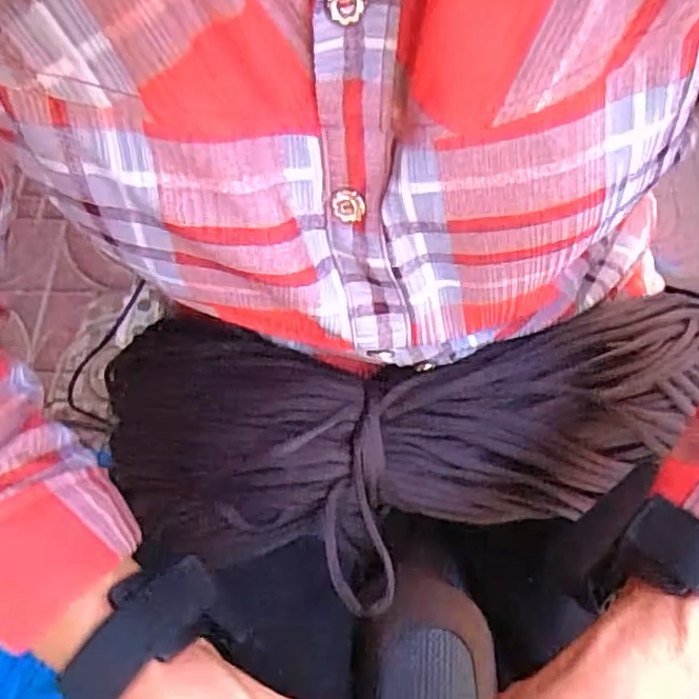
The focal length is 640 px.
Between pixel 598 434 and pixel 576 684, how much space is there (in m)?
0.15

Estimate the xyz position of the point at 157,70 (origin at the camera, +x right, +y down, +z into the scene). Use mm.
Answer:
(-53, -78, 185)

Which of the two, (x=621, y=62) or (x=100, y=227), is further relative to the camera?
(x=100, y=227)

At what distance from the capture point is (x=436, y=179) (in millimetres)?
202

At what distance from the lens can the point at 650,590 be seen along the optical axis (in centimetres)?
22.4

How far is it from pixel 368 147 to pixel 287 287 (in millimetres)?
58

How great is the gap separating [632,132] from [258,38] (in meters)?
0.12

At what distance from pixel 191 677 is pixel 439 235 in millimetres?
181

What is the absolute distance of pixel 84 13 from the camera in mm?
181

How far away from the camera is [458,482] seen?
32.7 cm

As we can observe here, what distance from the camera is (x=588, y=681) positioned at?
0.22 metres

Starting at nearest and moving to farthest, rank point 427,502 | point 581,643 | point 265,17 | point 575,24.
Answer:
1. point 575,24
2. point 265,17
3. point 581,643
4. point 427,502

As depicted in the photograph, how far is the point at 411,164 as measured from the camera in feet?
0.66

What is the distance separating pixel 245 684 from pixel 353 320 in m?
0.14

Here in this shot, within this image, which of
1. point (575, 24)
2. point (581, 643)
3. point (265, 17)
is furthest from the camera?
point (581, 643)

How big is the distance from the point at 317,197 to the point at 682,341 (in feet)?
0.83

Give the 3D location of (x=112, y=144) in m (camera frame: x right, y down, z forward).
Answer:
(-0.071, -0.061, 0.199)

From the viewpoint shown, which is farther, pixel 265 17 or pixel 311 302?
pixel 311 302

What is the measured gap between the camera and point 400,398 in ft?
1.10

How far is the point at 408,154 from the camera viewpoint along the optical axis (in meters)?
0.20

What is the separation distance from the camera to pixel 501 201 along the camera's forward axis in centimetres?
20.7

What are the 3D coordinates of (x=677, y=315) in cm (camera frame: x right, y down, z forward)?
(20.1, -2.1, 38.1)

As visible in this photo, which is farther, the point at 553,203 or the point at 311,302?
the point at 311,302
